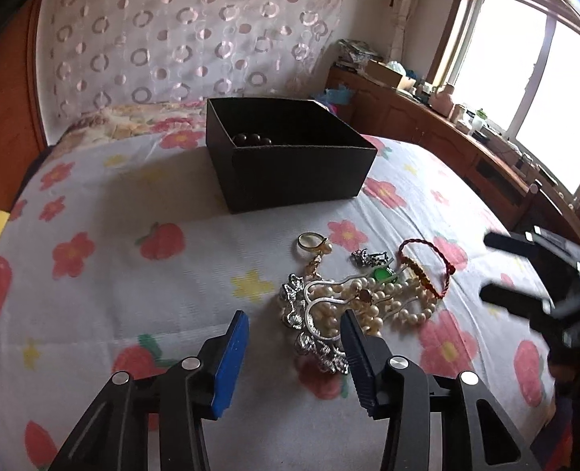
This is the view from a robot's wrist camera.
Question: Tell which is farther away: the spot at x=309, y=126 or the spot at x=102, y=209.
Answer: The spot at x=309, y=126

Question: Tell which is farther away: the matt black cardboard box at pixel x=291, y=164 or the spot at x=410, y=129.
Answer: The spot at x=410, y=129

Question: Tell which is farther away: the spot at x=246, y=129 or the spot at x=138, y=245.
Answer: The spot at x=246, y=129

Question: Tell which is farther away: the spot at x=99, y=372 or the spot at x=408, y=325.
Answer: The spot at x=408, y=325

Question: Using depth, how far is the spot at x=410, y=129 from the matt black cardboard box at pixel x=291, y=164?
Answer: 153.2 cm

